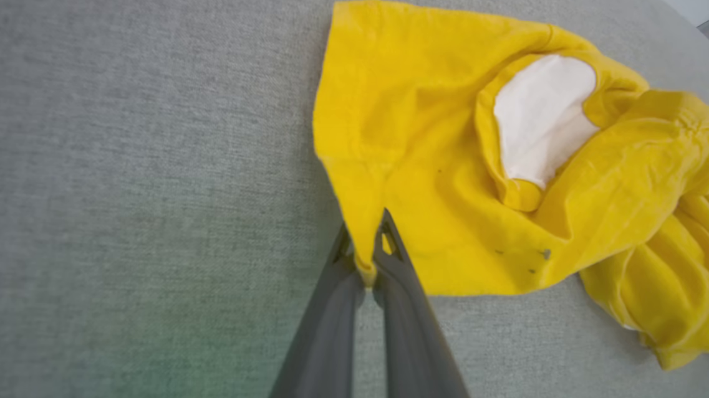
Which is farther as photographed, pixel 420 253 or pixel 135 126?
pixel 420 253

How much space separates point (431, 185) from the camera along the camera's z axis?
123 mm

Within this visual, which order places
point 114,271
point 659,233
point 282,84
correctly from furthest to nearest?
point 659,233 → point 282,84 → point 114,271

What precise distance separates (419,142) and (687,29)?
448mm

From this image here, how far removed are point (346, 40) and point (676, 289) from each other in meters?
0.188

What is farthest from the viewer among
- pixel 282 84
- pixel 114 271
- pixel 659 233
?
pixel 659 233

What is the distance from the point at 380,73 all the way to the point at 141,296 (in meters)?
0.110

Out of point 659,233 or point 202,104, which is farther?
point 659,233

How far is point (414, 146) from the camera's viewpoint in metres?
0.120

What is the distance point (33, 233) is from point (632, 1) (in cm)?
43.6

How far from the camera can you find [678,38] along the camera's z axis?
28.9cm

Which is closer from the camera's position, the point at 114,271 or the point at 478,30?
the point at 114,271

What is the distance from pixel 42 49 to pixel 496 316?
188 mm

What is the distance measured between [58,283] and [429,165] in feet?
0.411

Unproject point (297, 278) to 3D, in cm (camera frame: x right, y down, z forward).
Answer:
(-1.9, 2.7, 10.3)

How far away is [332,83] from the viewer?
11.2 centimetres

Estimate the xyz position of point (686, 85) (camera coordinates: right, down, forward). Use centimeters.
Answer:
(30.9, -10.6, 26.0)

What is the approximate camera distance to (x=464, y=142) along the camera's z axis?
126mm

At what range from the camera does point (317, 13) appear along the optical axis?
0.120 metres

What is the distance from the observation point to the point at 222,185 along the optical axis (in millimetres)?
98

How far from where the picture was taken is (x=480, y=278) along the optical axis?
4.70 inches

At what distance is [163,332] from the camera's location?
0.288ft

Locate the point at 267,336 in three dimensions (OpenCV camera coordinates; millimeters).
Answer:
(-28, 44, 98)
